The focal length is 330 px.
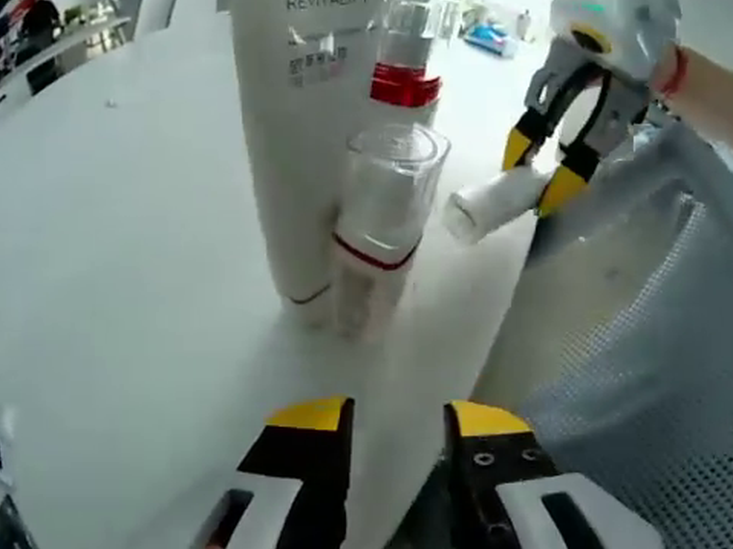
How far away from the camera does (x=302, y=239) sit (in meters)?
0.121

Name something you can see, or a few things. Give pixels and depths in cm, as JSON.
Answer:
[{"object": "tall white tube", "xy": [300, 90], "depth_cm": 7.5}]

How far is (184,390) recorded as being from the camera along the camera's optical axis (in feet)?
0.496

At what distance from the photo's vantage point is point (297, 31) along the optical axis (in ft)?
0.202

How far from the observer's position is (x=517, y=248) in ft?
0.784

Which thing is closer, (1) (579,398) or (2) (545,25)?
(1) (579,398)

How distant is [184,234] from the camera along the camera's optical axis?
0.697 ft

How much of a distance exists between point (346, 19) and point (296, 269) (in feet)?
0.320

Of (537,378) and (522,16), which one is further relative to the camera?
(522,16)

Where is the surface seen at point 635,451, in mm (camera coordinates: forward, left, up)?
(99, -127, -90)

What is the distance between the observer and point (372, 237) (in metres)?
0.107

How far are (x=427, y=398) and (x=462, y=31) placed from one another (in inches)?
42.28

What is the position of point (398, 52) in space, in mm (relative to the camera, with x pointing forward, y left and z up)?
(101, -10, 83)

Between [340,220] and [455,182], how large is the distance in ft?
0.653

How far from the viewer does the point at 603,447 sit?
0.389ft

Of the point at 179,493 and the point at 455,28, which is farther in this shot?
the point at 455,28

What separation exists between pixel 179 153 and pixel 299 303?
9.11 inches

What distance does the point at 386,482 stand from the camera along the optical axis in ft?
0.452
